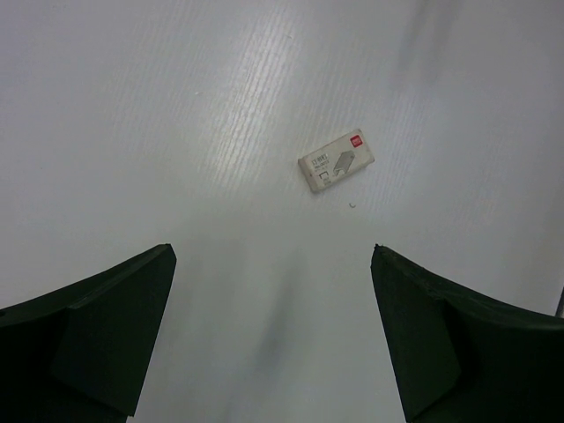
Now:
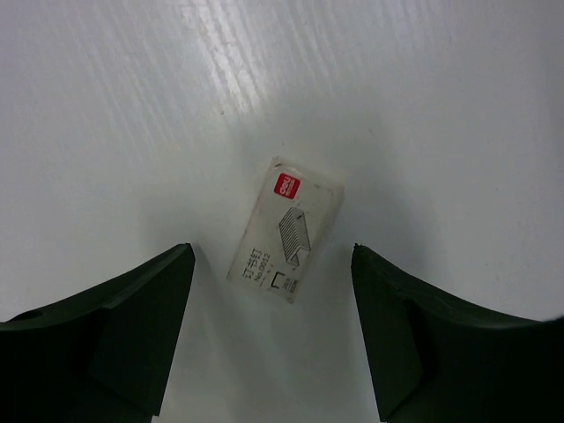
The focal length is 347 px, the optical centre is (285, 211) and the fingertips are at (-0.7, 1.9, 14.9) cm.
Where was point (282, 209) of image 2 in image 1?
[344, 148]
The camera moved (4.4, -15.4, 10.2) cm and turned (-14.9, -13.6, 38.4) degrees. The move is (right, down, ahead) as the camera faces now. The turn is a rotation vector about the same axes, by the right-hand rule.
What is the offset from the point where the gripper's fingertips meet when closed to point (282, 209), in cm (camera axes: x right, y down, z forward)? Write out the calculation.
Same point in image 1: (344, 148)
Lens distortion: small
With the camera's turn undone = (344, 148) rotated by (14.9, 13.6, -38.4) degrees = (344, -9)
Parallax in y = -9 − 209 = -218 px
Pixels from centre = -9 − 211 = -220 px
Depth = (focal length × move down − pixels from centre × move ahead) ÷ parallax = (347 × (-15.4) − (-220) × 10.2) ÷ (-218) = (-5343.8 − (-2244)) ÷ (-218) = -3099.8 ÷ (-218) = 14.2 cm
Right of the camera = (x − centre x) × depth ÷ focal length = (282 − 285) × 14.2 ÷ 347 = -0.1 cm
Down from the camera = (y − centre y) × depth ÷ focal length = (209 − 211) × 14.2 ÷ 347 = -0.1 cm
From the fingertips = (right, down, depth) − fingertips = (-0.1, -0.1, 14.2) − (-0.7, 1.9, 14.9) = (0.6, -2.0, -0.7) cm
Between the fingers? no
